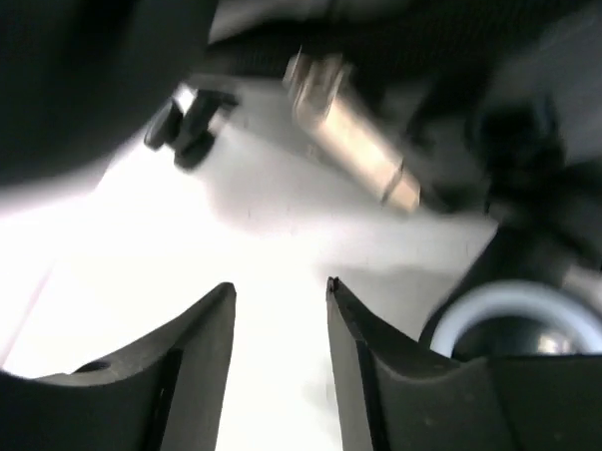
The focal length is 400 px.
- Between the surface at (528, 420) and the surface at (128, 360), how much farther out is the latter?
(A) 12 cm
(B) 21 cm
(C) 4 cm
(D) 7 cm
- C
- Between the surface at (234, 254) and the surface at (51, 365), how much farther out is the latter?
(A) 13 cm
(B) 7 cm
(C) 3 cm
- A
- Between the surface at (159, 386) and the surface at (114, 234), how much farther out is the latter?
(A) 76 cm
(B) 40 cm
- B
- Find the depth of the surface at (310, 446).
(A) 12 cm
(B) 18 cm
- B
